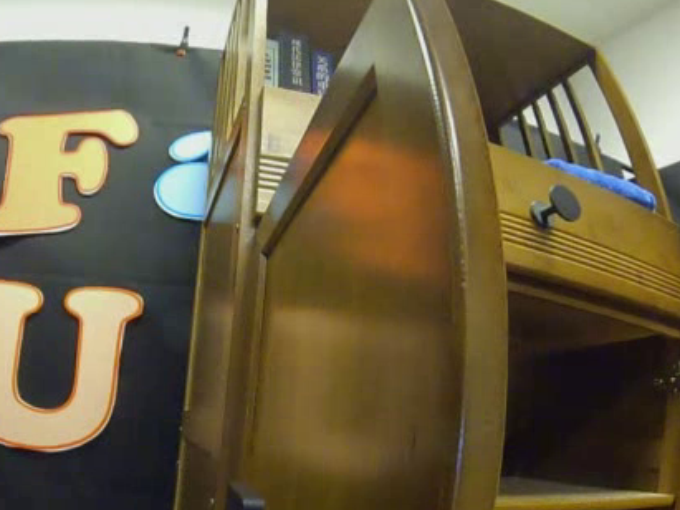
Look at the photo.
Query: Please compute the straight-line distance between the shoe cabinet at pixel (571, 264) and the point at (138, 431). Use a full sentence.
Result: The shoe cabinet at pixel (571, 264) and the point at (138, 431) sit about 0.675 m from each other.
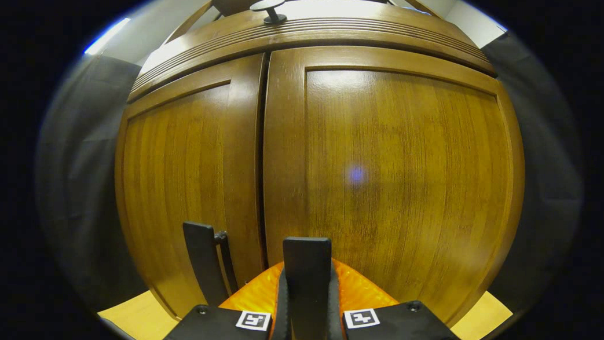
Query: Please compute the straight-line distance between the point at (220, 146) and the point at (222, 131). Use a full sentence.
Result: The point at (220, 146) and the point at (222, 131) sit about 0.016 m from each other.
